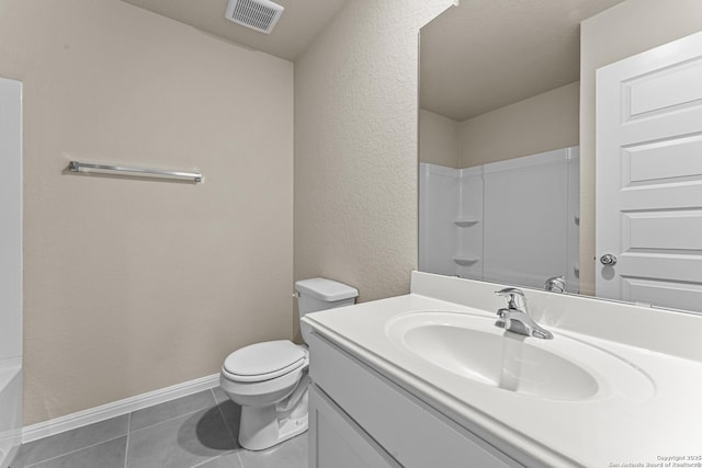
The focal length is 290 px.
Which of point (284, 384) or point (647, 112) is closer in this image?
point (647, 112)

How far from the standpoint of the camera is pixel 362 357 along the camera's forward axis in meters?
0.61

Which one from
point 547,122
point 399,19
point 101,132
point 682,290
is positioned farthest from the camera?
point 101,132

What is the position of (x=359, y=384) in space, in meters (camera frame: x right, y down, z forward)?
(0.02, 0.33, 0.63)

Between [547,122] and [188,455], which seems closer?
[547,122]

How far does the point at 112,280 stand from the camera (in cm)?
154

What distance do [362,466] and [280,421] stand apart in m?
0.96

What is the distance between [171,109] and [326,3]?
106cm

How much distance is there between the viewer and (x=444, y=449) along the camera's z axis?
45 cm

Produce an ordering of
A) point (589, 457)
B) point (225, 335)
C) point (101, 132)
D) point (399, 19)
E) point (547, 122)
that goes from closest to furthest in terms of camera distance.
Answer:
point (589, 457) → point (547, 122) → point (399, 19) → point (101, 132) → point (225, 335)

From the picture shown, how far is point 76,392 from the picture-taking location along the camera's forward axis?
1.46 m

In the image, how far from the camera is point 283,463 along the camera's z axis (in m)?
1.26

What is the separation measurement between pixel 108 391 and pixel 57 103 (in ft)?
4.90

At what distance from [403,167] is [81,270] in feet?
5.52

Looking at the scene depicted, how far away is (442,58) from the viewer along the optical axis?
1.07 meters

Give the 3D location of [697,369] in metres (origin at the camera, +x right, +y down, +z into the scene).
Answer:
(0.64, 0.25, 0.53)

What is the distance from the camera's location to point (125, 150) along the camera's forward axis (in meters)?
1.56

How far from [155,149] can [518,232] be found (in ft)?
6.10

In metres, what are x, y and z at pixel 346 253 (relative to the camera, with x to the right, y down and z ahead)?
(-0.03, 0.11, 1.56)

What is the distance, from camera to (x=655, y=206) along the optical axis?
0.62 meters

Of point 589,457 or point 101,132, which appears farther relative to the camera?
point 101,132

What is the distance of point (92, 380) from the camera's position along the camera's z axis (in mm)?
1498

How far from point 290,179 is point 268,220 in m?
0.35
